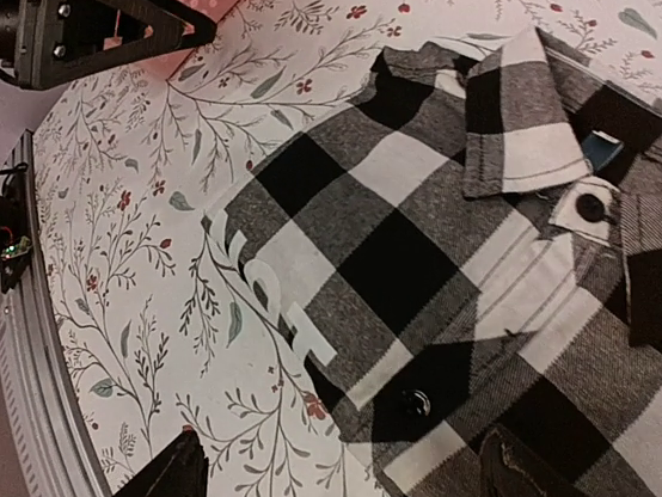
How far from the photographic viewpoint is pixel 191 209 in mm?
281

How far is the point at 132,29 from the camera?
197mm

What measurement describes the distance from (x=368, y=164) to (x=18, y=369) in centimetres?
41.3

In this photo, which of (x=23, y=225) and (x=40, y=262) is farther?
(x=23, y=225)

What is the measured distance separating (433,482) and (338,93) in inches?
9.07

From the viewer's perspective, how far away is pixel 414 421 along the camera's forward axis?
13.7 centimetres

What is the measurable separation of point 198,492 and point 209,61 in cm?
35.4

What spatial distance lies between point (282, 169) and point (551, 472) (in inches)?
7.01

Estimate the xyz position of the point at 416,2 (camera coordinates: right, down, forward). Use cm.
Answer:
(6.3, -18.1, 25.9)

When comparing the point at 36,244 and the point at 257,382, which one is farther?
the point at 36,244

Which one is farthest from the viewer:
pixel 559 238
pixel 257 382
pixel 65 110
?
pixel 65 110

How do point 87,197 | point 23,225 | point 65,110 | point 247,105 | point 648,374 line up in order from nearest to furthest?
1. point 648,374
2. point 247,105
3. point 87,197
4. point 23,225
5. point 65,110

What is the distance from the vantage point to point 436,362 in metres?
0.14

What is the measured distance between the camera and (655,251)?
0.11m

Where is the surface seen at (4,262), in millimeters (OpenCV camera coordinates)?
(-398, 18, 386)

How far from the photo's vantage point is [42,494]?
26.6 cm

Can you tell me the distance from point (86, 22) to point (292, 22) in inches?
7.42

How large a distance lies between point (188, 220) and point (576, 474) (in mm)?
271

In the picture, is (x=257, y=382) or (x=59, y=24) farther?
(x=257, y=382)

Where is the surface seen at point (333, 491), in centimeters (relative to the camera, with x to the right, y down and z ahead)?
(0.1, 12.1, 17.9)

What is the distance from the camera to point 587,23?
198 mm

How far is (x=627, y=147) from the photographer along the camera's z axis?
138 mm

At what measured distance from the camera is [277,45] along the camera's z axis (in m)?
0.30
